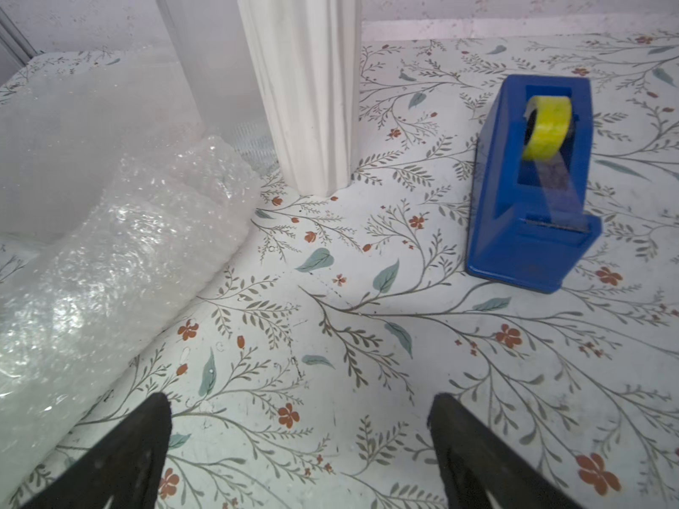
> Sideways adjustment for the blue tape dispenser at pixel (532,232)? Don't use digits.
Fourteen centimetres right
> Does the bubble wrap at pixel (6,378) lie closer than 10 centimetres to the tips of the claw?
No
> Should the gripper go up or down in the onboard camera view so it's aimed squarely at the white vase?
Up
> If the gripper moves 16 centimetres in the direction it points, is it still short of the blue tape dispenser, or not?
No
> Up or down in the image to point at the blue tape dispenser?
Up
